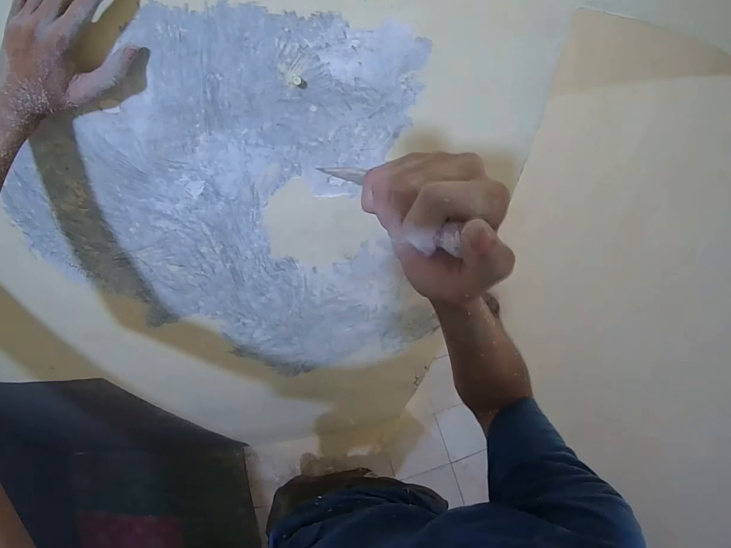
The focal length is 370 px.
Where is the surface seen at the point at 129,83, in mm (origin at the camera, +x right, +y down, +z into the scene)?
(-185, -148, 214)

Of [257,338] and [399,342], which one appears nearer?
[257,338]

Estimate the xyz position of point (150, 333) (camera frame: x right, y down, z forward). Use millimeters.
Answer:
(-366, 110, 544)

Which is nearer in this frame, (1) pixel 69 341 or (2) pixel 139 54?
(2) pixel 139 54

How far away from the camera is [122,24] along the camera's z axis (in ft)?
0.56

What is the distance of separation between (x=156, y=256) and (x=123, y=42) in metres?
0.27

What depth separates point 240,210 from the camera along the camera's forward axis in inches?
14.52

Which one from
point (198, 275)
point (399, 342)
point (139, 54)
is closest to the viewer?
point (139, 54)

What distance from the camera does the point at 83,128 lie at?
0.23 meters

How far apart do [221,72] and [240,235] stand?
0.20 metres

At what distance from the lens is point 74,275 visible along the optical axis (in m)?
0.37

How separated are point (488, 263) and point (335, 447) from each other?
6.180 feet

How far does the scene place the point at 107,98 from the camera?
0.22 meters

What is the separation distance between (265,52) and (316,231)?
23.3 centimetres

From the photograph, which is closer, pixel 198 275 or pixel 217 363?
pixel 198 275

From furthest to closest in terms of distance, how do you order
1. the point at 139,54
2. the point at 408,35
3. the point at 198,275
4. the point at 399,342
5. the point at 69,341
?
the point at 399,342 > the point at 69,341 > the point at 198,275 > the point at 408,35 > the point at 139,54

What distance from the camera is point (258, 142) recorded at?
30.4 centimetres

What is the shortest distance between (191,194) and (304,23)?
0.20 m

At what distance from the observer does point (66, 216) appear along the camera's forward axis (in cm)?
29.8

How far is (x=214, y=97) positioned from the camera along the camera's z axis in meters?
0.25

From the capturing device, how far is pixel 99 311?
45.4 cm

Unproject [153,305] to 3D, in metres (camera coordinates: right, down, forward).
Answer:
(-0.314, 0.054, 0.480)

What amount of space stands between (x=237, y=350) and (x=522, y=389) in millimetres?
518
